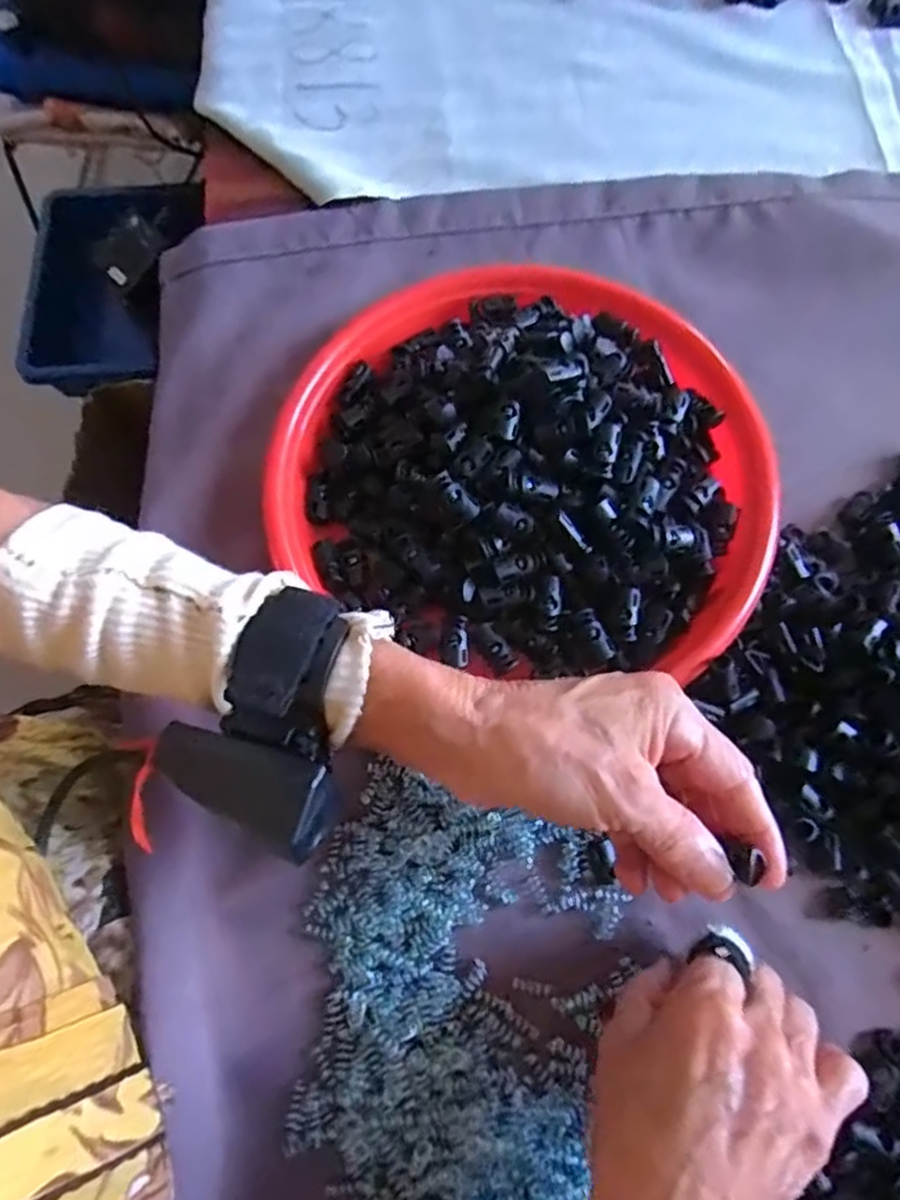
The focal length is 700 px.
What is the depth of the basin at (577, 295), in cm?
36.6
